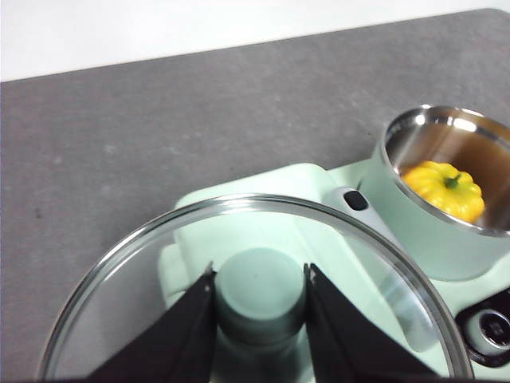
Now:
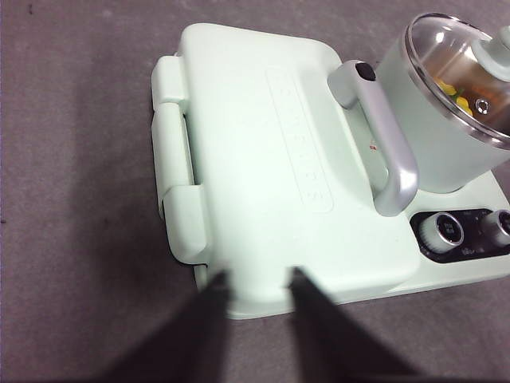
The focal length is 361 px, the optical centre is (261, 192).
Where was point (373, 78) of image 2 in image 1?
[364, 206]
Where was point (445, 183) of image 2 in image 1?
[476, 269]
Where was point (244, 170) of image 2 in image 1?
hidden
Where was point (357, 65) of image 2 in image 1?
[345, 196]
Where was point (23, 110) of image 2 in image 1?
[51, 323]
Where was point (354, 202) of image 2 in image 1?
hidden
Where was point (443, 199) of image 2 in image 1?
[480, 284]
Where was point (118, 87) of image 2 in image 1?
hidden
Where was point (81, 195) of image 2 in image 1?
out of view
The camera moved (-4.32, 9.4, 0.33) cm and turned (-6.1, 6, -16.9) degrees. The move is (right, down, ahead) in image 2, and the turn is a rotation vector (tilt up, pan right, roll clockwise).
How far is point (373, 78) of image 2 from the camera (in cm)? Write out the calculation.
Same point in image 1: (364, 206)
Lens distortion: small
Without the rotation = (364, 206) rotated by (6.1, -6, 16.9) degrees = (322, 191)
Parallax in y = 191 − 78 = 113 px
Pixels from centre = 191 − 192 = -1 px
Depth = (focal length × move down − pixels from centre × move ahead) ÷ parallax = (361 × 9.4 − (-1) × 0.33) ÷ 113 = (3393.4 − (-0.33)) ÷ 113 = 3393.73 ÷ 113 = 30.0 cm
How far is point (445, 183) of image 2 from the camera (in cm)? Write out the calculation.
Same point in image 1: (476, 269)
Lens distortion: small
Without the rotation = (476, 269) rotated by (6.1, -6, 16.9) degrees = (400, 276)
Parallax in y = 276 − 183 = 93 px
Pixels from centre = 276 − 192 = 84 px
Depth = (focal length × move down − pixels from centre × move ahead) ÷ parallax = (361 × 9.4 − 84 × 0.33) ÷ 93 = (3393.4 − 27.72) ÷ 93 = 3365.68 ÷ 93 = 36.2 cm
